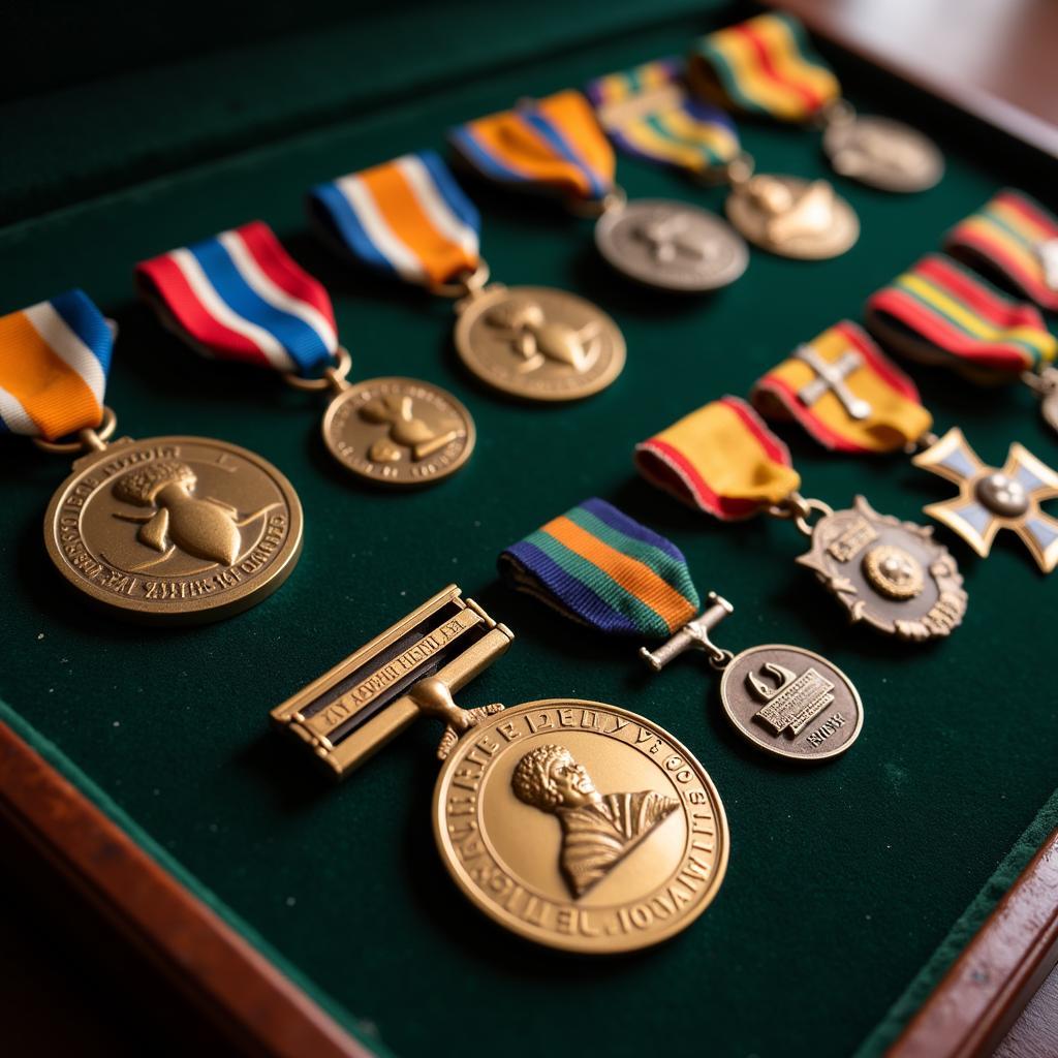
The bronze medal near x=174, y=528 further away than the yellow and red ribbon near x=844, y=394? nope
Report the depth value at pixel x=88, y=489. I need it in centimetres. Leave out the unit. 23.4
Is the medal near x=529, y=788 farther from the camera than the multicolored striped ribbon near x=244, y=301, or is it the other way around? multicolored striped ribbon
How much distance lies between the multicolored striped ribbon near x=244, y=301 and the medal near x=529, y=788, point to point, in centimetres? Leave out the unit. 9.8
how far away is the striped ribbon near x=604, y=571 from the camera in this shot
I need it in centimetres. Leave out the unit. 23.6
